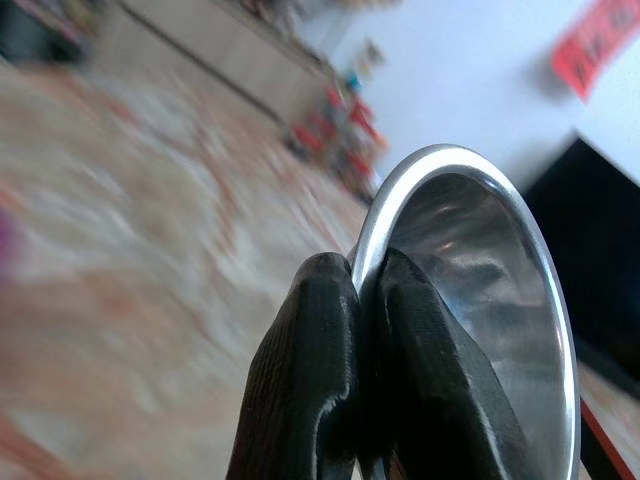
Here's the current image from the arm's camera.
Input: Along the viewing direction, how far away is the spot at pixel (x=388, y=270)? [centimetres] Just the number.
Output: 8.4
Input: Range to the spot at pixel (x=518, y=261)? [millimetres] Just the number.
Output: 151
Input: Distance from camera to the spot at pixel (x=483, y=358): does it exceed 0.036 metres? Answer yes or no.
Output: Yes.
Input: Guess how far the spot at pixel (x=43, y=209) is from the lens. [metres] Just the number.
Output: 0.313
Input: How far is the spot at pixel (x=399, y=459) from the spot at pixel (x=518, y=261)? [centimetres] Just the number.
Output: 11.1
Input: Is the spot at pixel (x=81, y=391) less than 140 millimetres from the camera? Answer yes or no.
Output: No.
